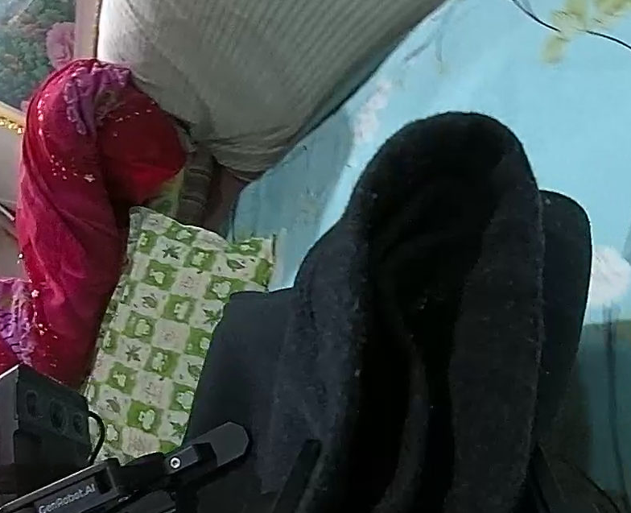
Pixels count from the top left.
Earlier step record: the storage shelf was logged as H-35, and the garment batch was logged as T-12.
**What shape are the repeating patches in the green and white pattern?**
The repeating patches are square.

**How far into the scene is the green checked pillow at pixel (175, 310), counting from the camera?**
The distance from the camera to the green checked pillow at pixel (175, 310) is 599 mm.

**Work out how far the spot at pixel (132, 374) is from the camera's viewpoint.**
The range from the camera to the spot at pixel (132, 374) is 579 mm.

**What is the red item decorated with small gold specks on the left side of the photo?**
It is a piece of draped cloth.

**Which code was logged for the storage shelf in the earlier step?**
H-35

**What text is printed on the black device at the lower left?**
GenRobot.AI

